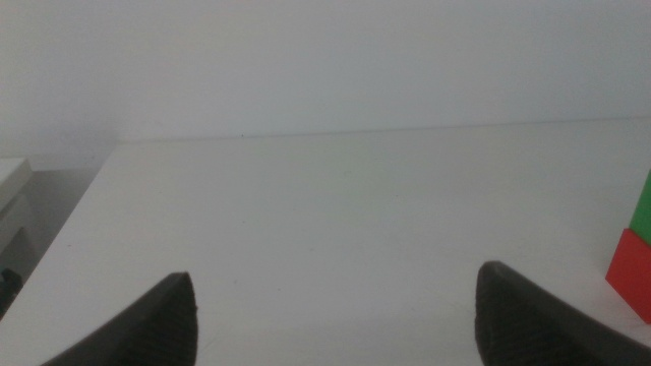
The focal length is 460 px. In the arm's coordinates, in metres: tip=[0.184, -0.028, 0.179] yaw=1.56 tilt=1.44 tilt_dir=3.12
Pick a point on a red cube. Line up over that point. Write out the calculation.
Red cube: pixel (631, 273)
Going straight down, the gripper lands: below the image
Gap right in the image ~ 0.230 m
Gap up in the image ~ 0.183 m
Image right, in the arm's axes = (cos(yaw), sin(yaw)) = (cos(1.56), sin(1.56)) = (0.011, 1.000)
Image up, in the arm's axes = (-sin(yaw), cos(yaw)) = (-1.000, 0.011)
Move = gap right * image right + gap up * image up = 0.230 * (0.011, 1.000) + 0.183 * (-1.000, 0.011) = (-0.180, 0.232) m
New position = tip + move = (0.184, -0.028) + (-0.180, 0.232) = (0.004, 0.204) m
Length of the move = sqrt((-0.180)**2 + 0.232**2) = 0.294 m
Lined up before moving (within 0.02 m)? 0.294 >= 0.02, so no
